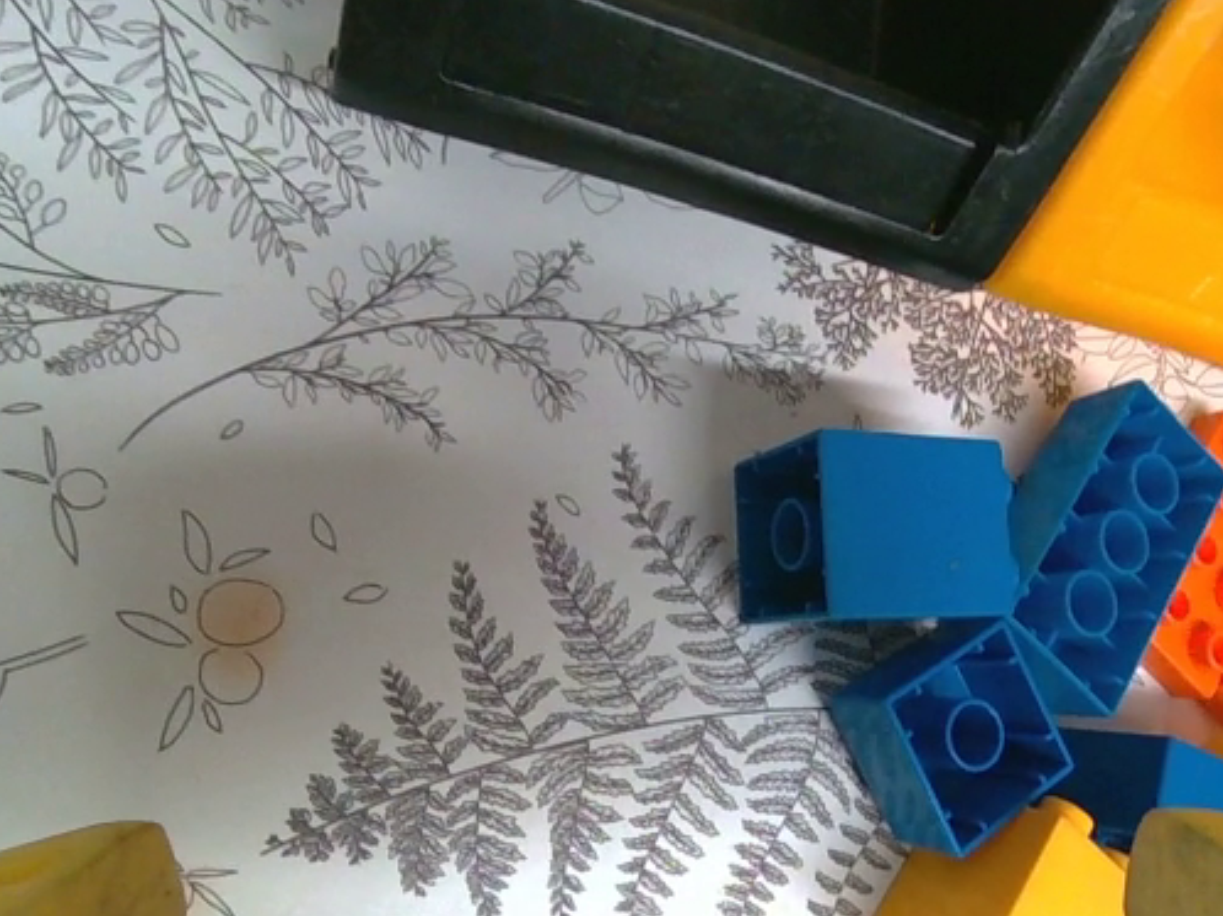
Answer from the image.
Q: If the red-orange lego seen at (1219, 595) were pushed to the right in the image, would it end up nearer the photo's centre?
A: no
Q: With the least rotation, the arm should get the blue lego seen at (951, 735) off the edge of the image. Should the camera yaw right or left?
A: left
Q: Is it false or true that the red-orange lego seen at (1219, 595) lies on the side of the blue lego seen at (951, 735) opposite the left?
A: true
